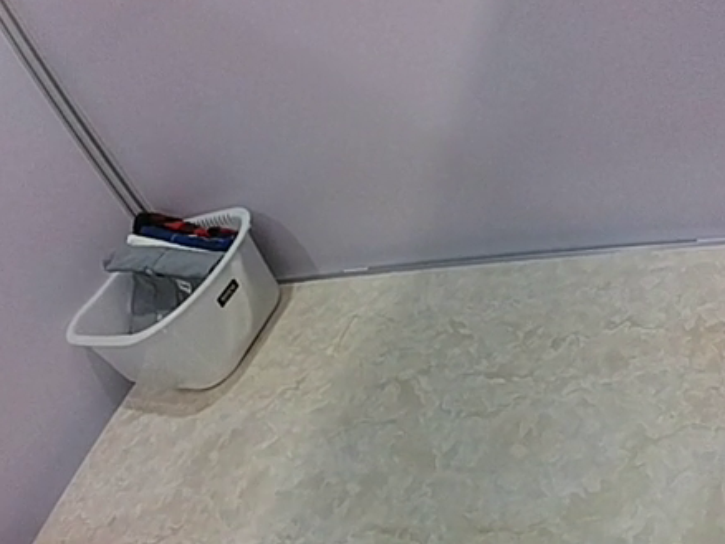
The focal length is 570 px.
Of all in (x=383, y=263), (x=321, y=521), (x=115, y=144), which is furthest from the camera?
(x=115, y=144)

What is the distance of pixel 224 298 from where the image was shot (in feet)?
2.563

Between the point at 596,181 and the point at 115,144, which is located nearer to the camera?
the point at 596,181

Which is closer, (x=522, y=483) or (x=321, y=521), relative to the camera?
(x=522, y=483)

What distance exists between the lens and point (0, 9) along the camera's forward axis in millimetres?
773

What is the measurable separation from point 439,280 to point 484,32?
1.093ft

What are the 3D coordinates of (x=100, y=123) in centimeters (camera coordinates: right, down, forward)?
(-46.1, -26.4, 90.0)

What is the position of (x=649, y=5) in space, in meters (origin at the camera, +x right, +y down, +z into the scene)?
(0.264, -0.258, 0.447)

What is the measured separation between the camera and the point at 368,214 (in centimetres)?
79.0

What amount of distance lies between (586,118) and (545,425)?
32.3 centimetres

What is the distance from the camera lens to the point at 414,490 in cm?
51.1

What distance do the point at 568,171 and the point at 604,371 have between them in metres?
0.236

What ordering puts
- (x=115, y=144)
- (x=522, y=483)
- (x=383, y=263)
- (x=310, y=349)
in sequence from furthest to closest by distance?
1. (x=115, y=144)
2. (x=383, y=263)
3. (x=310, y=349)
4. (x=522, y=483)

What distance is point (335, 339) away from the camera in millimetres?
756

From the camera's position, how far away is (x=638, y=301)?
1.814 ft

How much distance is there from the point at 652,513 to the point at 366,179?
536 millimetres

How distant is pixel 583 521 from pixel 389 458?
215 mm

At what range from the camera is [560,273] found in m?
0.647

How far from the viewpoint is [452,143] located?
2.147 feet

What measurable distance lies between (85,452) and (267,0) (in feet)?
2.566

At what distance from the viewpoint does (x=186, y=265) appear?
0.817 metres

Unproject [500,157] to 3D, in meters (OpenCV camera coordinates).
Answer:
(0.160, -0.135, 0.639)

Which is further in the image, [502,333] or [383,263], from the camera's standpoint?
[383,263]
